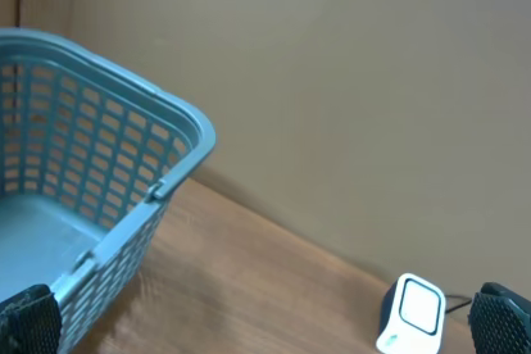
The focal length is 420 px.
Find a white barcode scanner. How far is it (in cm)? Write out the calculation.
Position in the image: (413, 307)
Opposite edges: (381, 316), (443, 325)
Span in pixels = sqrt((443 - 381)^2 + (325 - 316)^2) = 63 px
Actual span: about 10.0 cm
Depth = focal length * actual span / span in pixels = 420 * 10.0 / 63 = 66.7 cm
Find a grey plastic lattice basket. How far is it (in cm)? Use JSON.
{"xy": [28, 150], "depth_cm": 59.9}
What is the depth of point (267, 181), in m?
0.796
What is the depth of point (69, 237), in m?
0.609
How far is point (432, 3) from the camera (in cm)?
57.0
